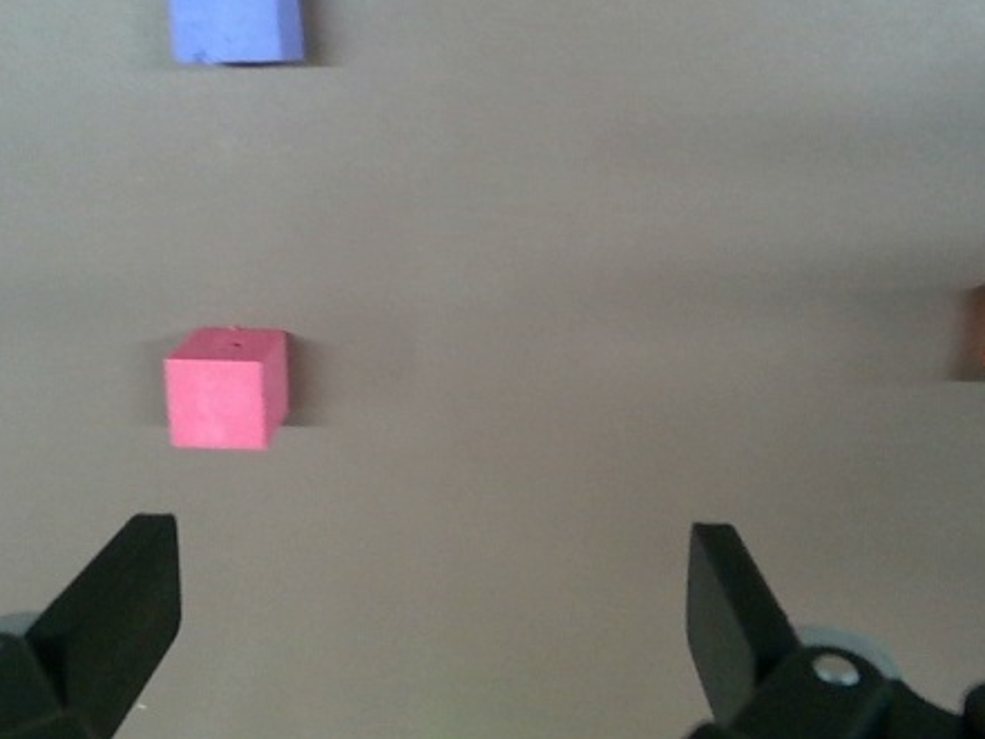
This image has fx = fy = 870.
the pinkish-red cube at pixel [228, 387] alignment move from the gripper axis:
left by 15.1 cm / down by 5.8 cm
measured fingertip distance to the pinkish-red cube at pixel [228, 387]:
39.9 cm
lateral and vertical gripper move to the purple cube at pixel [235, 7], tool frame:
left by 13.2 cm / up by 16.6 cm
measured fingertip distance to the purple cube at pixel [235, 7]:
39.6 cm
